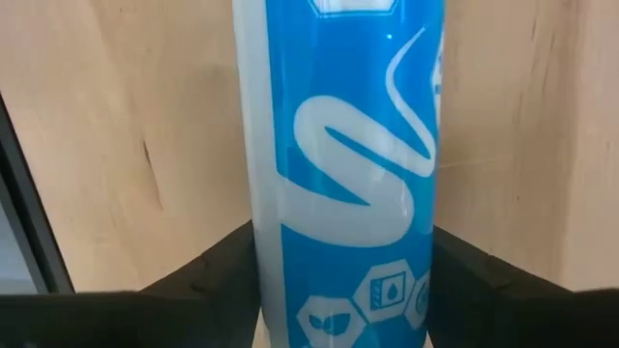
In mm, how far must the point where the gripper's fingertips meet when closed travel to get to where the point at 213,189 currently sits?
49

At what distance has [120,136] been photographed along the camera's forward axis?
118mm

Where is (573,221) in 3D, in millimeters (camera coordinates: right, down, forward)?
(89, 15, 104)

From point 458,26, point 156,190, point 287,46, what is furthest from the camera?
point 156,190

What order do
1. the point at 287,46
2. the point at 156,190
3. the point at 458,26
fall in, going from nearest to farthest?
the point at 287,46
the point at 458,26
the point at 156,190

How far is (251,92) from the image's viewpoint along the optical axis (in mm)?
65

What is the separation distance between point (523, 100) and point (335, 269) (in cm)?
8.1

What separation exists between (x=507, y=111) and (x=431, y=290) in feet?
0.199

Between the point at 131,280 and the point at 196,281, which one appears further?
the point at 131,280

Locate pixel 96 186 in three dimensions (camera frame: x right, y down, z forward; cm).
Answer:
(-8.5, 0.4, 12.5)

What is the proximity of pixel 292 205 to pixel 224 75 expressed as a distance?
0.206ft

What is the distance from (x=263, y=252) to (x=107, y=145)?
8.6 cm

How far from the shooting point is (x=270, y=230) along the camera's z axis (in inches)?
2.74

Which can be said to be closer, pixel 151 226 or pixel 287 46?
pixel 287 46

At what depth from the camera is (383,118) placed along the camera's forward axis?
6.1 centimetres

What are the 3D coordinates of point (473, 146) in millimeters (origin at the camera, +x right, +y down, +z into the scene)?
(54, -10, 102)

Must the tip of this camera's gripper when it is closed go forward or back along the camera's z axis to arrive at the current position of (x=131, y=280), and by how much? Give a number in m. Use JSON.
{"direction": "forward", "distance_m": 0.026}

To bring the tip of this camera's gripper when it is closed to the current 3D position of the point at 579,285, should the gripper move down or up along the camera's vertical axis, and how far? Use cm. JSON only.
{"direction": "down", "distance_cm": 2.0}

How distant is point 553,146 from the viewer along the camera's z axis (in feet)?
0.323

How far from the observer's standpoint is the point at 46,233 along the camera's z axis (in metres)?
0.134

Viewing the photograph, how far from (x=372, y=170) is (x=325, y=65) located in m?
0.022

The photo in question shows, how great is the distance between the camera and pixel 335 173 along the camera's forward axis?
0.062 metres

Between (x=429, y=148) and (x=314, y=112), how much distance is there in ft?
0.084

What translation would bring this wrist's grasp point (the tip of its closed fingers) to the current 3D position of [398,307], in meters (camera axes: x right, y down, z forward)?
(0.011, 0.012, -0.038)

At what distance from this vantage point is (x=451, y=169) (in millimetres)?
105

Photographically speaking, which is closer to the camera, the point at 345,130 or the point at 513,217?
the point at 345,130

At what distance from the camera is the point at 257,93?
0.209 feet
